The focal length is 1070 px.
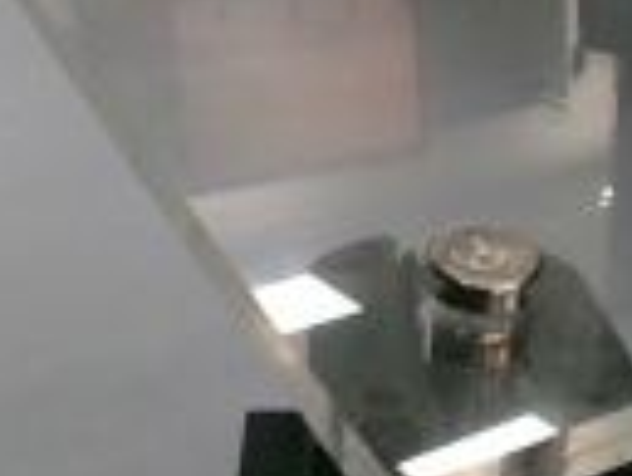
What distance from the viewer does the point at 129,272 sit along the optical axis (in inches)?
6.13

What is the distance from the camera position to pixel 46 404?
138 millimetres

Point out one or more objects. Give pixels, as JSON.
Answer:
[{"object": "metal post", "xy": [482, 296]}]

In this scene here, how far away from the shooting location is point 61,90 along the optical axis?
181 mm

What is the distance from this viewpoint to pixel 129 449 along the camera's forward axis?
0.135m

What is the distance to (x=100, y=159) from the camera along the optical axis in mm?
171

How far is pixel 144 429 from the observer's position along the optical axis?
0.137 metres
